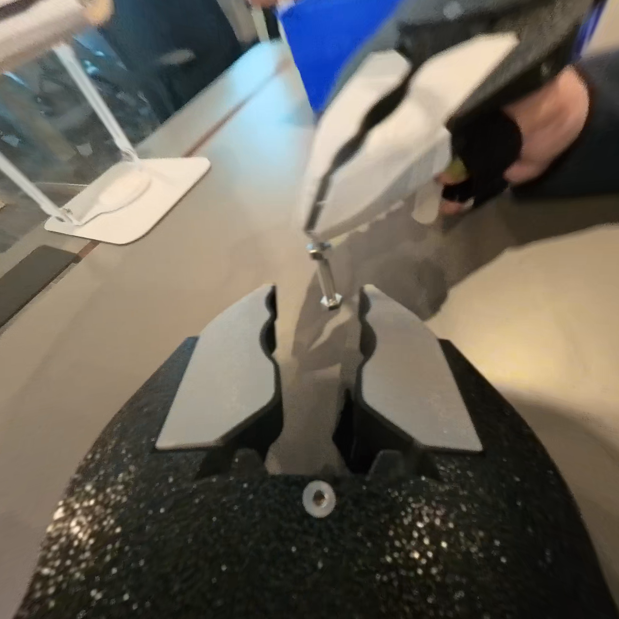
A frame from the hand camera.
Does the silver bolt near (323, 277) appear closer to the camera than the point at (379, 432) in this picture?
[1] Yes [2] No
[2]
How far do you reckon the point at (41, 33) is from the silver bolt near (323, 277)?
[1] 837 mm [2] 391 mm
[2]
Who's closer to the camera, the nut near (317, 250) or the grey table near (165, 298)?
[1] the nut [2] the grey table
[1]
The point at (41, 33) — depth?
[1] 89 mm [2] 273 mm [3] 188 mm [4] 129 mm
[2]
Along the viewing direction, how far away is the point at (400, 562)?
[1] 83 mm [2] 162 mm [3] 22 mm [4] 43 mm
[4]
